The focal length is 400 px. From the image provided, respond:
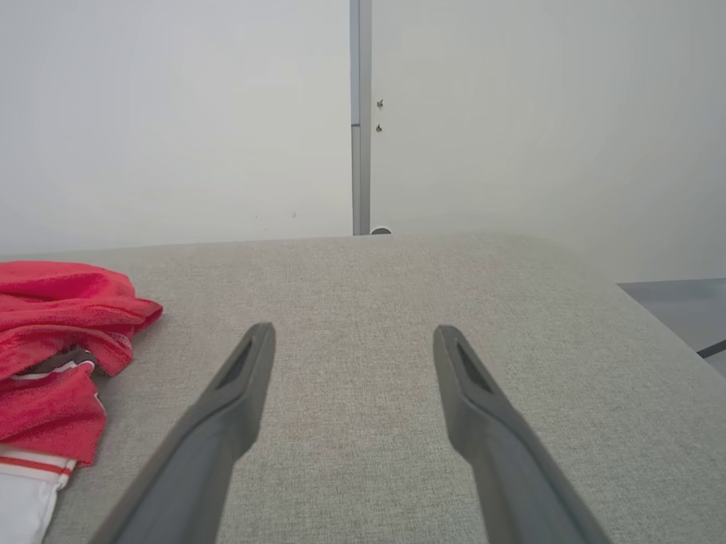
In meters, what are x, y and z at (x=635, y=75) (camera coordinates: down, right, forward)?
(-0.360, 0.499, 0.736)

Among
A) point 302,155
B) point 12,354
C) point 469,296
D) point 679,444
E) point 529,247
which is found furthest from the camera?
point 302,155

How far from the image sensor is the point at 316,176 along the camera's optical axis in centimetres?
65.7

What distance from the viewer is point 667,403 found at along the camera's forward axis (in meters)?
0.275

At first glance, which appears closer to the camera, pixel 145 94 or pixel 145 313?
pixel 145 313

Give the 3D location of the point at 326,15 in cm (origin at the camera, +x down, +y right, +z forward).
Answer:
(-35.5, -5.1, 54.6)

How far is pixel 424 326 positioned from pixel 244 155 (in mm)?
441

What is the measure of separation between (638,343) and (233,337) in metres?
0.322

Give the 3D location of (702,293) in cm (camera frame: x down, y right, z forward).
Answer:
(5.6, 87.2, 104.6)

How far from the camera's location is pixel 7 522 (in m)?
0.182

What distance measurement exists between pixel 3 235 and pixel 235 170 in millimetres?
395

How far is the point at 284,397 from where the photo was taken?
26.0 cm

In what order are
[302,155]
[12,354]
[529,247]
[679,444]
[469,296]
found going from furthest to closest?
[302,155], [529,247], [469,296], [679,444], [12,354]

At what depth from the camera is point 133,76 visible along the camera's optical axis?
1.781ft

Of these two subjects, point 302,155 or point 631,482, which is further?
point 302,155

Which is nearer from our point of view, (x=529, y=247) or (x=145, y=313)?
(x=145, y=313)

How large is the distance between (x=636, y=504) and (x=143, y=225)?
0.700 metres

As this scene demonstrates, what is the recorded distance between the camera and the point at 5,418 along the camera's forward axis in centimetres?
18.4

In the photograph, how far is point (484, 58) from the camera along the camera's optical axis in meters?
0.679

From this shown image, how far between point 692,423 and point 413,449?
0.184 m

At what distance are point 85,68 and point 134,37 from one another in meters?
0.084

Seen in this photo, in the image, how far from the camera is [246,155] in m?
0.624

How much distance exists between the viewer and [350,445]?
235mm
